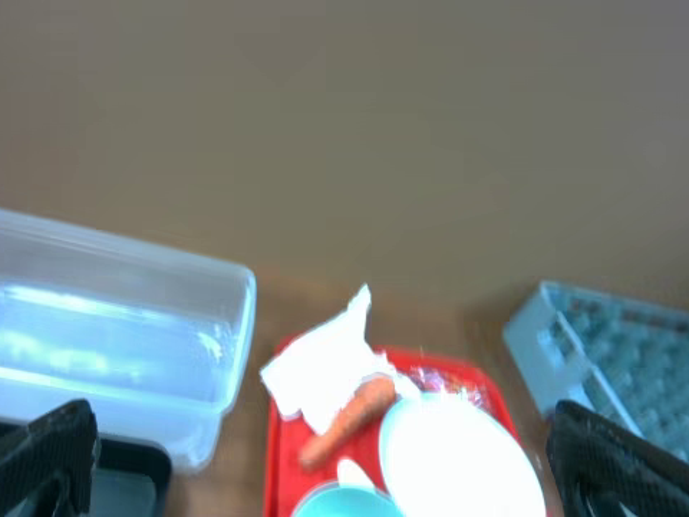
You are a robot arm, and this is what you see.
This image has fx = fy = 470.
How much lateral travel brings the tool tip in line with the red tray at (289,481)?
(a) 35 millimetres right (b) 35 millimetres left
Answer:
b
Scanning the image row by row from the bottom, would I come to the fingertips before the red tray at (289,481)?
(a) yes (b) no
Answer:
b
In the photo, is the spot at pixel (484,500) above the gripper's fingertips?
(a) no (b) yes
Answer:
a
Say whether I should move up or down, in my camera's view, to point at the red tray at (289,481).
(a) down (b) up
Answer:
a
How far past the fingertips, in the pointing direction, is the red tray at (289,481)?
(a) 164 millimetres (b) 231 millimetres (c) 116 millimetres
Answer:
b
